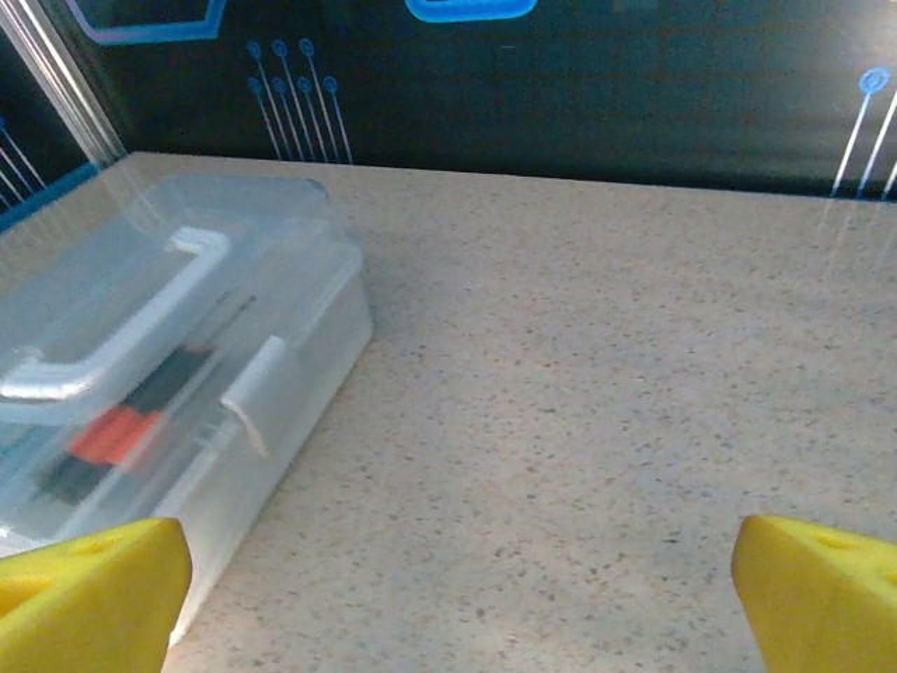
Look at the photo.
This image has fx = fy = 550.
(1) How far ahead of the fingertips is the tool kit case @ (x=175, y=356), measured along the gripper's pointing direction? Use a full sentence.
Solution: Only counting the approach direction, the tool kit case @ (x=175, y=356) is forward of the fingertip plane by 18 cm.
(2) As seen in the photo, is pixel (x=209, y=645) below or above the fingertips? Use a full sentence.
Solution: Pixel (x=209, y=645) appears below the fingertips in the photo.
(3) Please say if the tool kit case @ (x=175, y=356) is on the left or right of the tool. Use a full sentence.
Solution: To line up with the tool kit case @ (x=175, y=356), the gripper must shift left.
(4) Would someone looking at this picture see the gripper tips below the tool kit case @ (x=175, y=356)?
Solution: Yes.
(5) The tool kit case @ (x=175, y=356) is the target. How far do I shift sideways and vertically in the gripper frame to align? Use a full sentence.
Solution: To center the tool kit case @ (x=175, y=356) on the tool axis, the gripper moves 14 cm to the left and 6 cm down.
